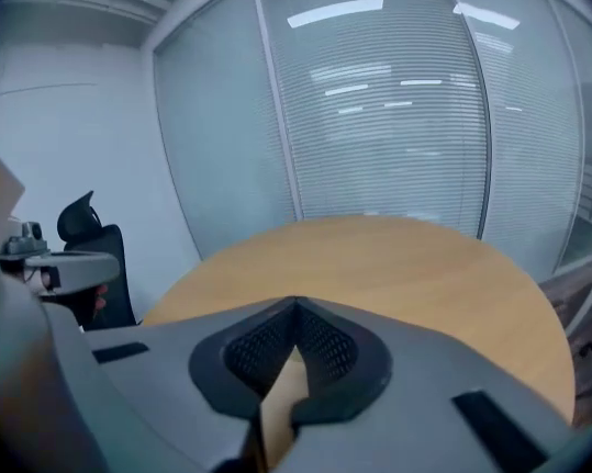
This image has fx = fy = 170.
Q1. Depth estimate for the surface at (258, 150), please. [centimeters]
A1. ~86.7 centimetres.

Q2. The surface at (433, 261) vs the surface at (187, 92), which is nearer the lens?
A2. The surface at (433, 261).

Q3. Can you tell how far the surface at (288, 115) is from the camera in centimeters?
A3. ~72.7 centimetres.

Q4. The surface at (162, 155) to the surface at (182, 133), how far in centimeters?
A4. ~32.7 centimetres.

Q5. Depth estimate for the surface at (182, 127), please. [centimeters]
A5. ~94.3 centimetres.

